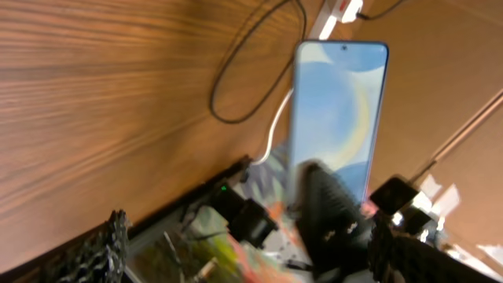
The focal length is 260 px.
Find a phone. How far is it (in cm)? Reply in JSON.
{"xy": [339, 66], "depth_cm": 19.9}
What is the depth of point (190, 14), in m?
0.25
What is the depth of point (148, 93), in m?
0.27
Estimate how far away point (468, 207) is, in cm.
81.7
